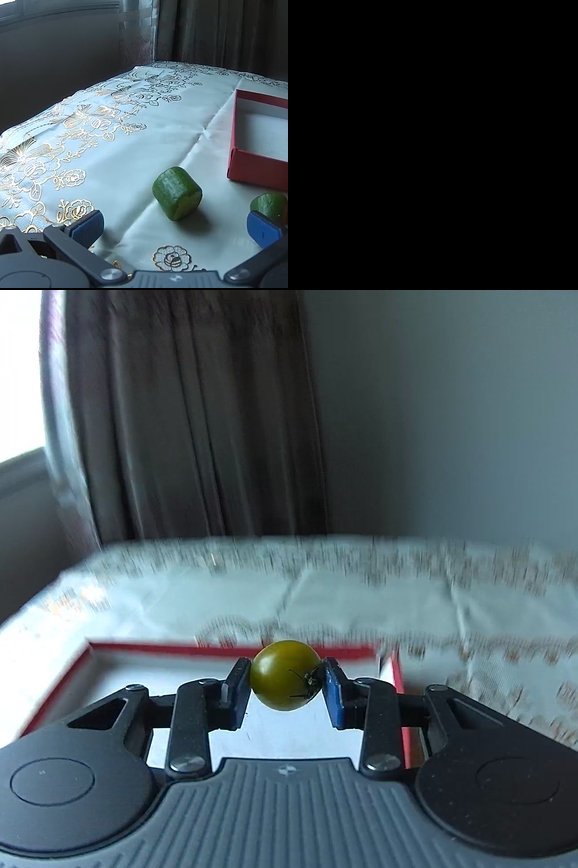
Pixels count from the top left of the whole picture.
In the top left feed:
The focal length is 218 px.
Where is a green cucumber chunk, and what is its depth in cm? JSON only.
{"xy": [177, 194], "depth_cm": 15.4}
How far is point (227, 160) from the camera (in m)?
0.232
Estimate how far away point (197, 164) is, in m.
0.225
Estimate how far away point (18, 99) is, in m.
0.594
